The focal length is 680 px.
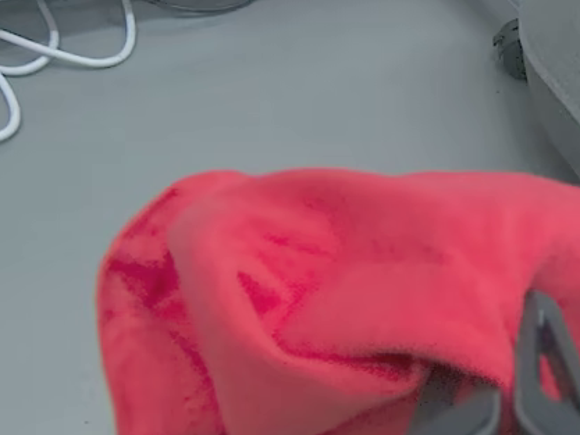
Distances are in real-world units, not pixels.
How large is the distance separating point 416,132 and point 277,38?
172 millimetres

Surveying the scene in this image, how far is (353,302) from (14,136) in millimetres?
580

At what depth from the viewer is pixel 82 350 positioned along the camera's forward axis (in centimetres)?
50.9

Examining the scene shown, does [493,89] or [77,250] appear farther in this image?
[493,89]

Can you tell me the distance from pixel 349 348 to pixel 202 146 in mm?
542

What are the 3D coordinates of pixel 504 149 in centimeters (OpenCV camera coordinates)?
(19.4, -6.7, 61.8)

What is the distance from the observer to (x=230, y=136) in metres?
0.626

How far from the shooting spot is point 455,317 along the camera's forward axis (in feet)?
0.272

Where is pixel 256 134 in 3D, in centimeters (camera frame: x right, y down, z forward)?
(-2.5, -7.1, 62.8)

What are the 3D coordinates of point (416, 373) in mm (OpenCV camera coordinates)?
(15, 20, 86)

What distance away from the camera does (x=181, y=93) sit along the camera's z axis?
65.6 cm

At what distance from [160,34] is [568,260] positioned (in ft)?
2.134

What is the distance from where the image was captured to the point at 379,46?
70.1 cm

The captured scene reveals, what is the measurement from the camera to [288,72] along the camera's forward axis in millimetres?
675

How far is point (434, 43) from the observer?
2.319 ft

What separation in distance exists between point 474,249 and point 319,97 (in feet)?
1.893

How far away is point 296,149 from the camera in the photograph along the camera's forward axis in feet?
2.025

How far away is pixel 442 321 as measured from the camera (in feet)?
0.271

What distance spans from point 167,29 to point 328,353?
65.5 centimetres
